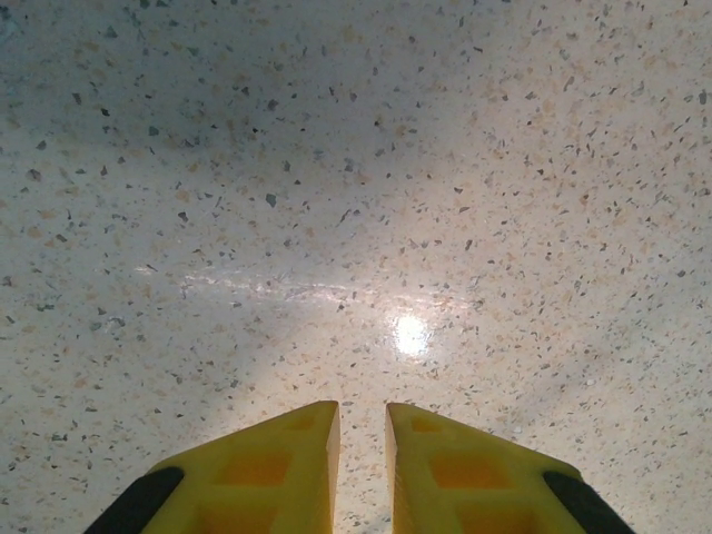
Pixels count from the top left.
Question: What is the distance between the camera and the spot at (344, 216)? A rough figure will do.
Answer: It's roughly 146 millimetres from the lens.

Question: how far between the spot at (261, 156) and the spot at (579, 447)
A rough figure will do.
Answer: About 216 millimetres.

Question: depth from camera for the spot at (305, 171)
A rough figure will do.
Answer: It's about 137 millimetres away.

